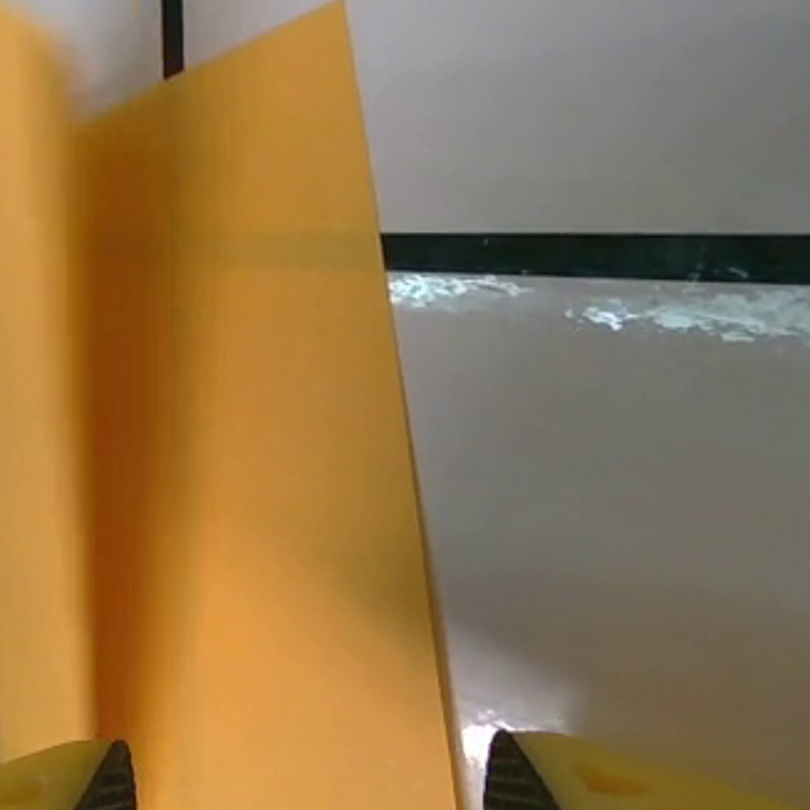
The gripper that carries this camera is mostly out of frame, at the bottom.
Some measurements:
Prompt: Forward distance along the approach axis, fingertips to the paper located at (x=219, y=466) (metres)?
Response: ~0.041 m

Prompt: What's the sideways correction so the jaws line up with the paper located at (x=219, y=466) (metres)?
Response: left by 0.011 m

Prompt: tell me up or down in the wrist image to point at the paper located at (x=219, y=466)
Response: up

